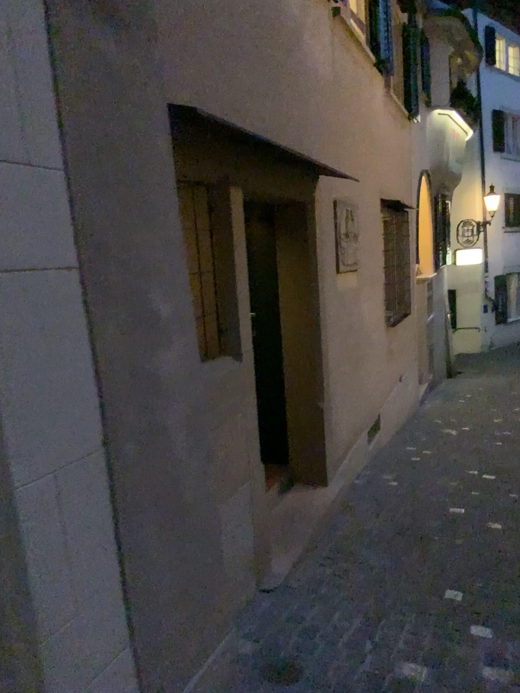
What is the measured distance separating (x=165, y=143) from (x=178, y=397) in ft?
2.31

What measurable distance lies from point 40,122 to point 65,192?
142mm

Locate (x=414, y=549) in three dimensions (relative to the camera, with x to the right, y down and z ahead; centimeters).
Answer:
(96, 130, 356)

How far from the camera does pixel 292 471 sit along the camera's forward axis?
14.4 ft

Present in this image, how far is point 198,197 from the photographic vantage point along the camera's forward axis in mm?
2766

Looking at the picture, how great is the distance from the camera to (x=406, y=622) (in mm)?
2719

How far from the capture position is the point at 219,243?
2.82 metres

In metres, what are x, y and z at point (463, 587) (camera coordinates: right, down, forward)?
(1.08, 1.32, 3.07)

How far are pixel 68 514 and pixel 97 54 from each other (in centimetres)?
103

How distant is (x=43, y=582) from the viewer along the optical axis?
112 cm

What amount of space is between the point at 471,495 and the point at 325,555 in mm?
1714

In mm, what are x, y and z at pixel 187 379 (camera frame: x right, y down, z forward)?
(-202, 113, 1623)

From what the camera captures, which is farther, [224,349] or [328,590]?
[328,590]

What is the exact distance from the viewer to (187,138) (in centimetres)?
243

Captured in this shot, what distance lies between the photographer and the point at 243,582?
199 centimetres

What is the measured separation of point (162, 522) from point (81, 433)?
0.39m

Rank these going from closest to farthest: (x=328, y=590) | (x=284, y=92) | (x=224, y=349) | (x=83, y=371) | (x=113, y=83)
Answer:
(x=83, y=371) → (x=113, y=83) → (x=224, y=349) → (x=328, y=590) → (x=284, y=92)

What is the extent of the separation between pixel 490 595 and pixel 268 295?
2.42 metres

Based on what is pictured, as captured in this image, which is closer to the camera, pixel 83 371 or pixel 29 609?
pixel 29 609

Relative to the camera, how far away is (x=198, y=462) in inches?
66.2

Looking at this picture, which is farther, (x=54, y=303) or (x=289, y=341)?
(x=289, y=341)

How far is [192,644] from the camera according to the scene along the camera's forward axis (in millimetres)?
1597

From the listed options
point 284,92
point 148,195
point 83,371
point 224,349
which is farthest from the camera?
point 284,92
